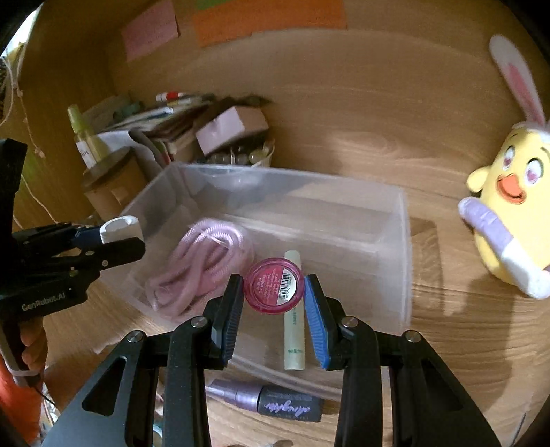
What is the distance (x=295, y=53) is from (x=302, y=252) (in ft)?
0.777

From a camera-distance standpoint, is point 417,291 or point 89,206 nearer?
point 417,291

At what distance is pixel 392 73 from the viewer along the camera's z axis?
0.174 m

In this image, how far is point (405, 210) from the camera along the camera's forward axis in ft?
0.468

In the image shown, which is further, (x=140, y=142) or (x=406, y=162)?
(x=406, y=162)

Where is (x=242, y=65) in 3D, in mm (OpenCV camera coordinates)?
(-43, -214, 232)

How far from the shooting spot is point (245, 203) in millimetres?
245

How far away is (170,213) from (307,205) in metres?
0.166

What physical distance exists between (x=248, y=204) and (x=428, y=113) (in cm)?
25.2

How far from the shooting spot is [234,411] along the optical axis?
0.117 m

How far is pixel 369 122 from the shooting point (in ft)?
0.760

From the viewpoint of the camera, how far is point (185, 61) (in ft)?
0.794

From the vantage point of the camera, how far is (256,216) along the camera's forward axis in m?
0.255

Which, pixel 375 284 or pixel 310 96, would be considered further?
pixel 310 96

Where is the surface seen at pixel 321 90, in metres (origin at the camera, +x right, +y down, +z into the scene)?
(0.058, -0.166, 0.226)

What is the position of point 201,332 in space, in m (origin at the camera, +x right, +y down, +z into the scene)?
(-0.027, 0.040, 0.069)

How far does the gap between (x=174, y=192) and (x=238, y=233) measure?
11.0cm

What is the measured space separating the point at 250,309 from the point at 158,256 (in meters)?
0.133

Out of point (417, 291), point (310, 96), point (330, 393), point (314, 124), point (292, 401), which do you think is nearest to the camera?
point (330, 393)

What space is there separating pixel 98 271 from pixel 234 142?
0.693 ft

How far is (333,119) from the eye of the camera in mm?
249

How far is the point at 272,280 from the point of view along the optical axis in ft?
0.403

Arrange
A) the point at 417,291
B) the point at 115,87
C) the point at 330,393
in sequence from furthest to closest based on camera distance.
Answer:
1. the point at 115,87
2. the point at 417,291
3. the point at 330,393
